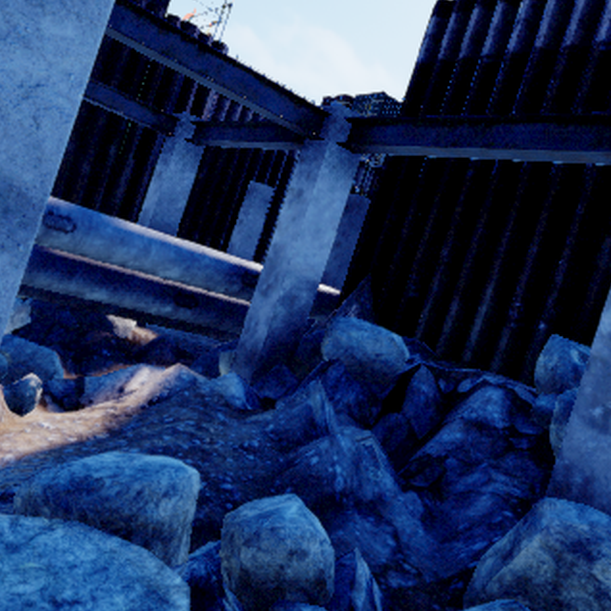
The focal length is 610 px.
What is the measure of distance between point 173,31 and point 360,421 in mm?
4996

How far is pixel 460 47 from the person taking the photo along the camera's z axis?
10.4m

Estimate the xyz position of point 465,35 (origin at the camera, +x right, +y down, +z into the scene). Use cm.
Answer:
(275, -461, 1015)

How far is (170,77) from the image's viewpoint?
16590 mm

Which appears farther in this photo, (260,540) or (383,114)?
(383,114)

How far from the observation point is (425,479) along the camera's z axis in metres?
5.77

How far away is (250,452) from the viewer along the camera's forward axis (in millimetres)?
5531

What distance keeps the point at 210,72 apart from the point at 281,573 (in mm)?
6036

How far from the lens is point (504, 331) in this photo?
8.38 metres

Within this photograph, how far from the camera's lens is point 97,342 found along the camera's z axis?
35.7 feet

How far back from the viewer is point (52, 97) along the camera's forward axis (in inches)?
67.2

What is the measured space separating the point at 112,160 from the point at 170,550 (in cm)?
1458

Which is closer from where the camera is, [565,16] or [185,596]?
[185,596]

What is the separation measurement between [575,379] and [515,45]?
557 centimetres

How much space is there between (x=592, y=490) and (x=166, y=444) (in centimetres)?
345

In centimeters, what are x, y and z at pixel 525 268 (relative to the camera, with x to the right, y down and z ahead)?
(305, -53, 832)

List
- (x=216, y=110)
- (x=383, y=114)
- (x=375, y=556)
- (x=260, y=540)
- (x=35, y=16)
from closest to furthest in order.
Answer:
(x=35, y=16)
(x=260, y=540)
(x=375, y=556)
(x=216, y=110)
(x=383, y=114)

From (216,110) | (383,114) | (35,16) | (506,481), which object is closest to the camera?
(35,16)

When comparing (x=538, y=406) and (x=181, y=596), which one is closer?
(x=181, y=596)

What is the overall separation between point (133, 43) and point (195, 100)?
1094 centimetres

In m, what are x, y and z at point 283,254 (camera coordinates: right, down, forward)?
(-0.28, -0.73, 8.55)

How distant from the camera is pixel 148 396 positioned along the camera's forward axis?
23.8ft

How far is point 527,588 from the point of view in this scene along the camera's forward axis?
3.80m
